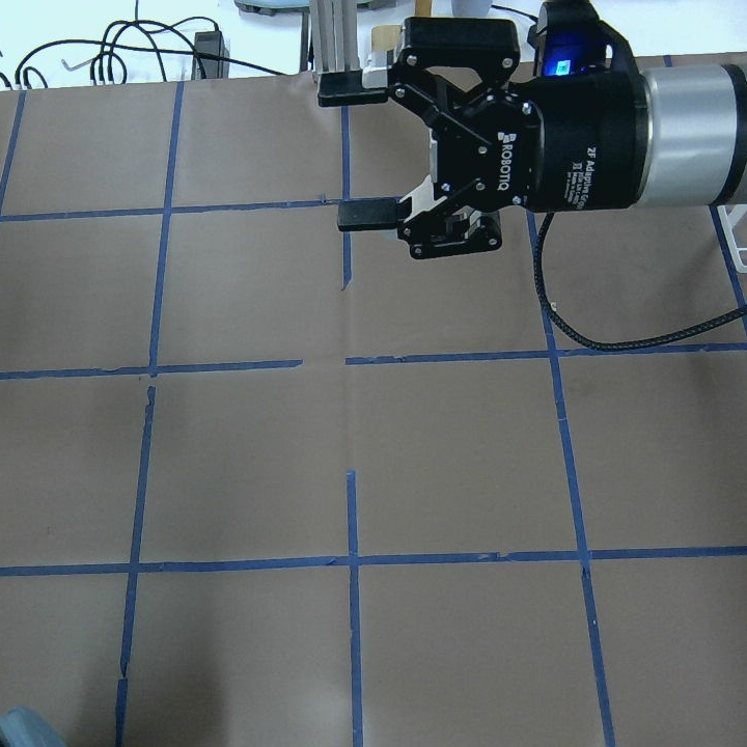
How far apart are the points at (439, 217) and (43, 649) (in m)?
0.627
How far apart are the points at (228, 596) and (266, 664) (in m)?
0.081
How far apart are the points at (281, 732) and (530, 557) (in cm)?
31.2
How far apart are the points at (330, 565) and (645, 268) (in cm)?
53.7
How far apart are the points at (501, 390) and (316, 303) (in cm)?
25.3
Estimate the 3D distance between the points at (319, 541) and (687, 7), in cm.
108.0
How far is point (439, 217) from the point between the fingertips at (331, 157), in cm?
7.5
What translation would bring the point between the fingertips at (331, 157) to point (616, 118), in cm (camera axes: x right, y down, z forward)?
14.7, -0.3, -5.8
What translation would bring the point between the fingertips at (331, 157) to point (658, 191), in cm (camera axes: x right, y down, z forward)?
17.8, 3.0, -3.8
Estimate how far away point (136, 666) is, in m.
0.751
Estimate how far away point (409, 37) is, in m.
0.363
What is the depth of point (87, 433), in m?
0.866
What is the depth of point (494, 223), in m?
0.459
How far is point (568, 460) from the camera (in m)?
0.822
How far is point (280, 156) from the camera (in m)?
1.025
